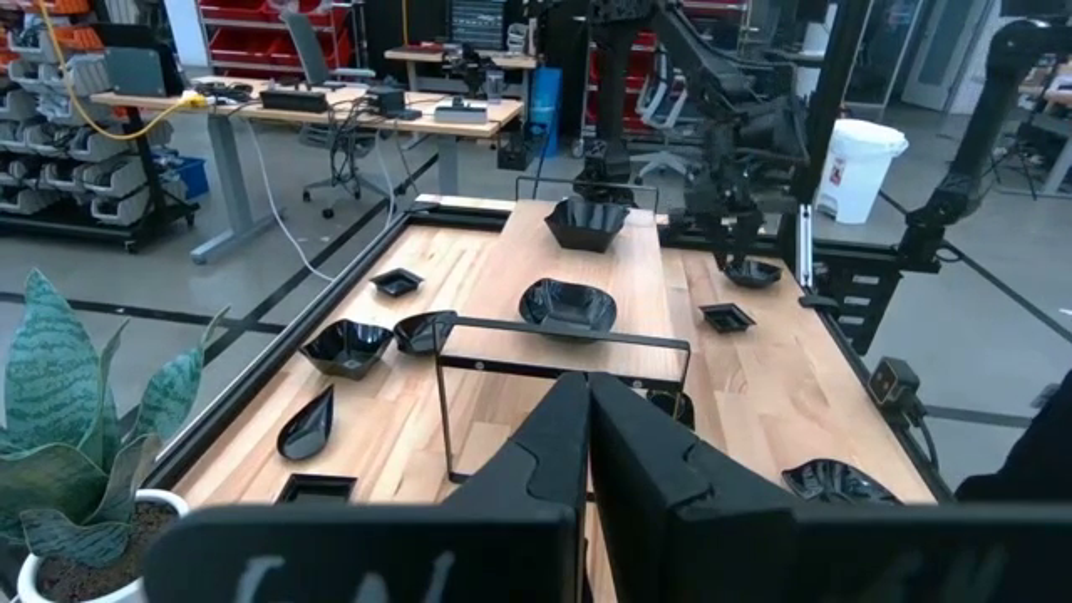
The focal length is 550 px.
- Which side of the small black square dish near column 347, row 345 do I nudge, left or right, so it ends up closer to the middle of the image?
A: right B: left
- B: left
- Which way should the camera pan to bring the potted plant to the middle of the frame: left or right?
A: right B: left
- B: left
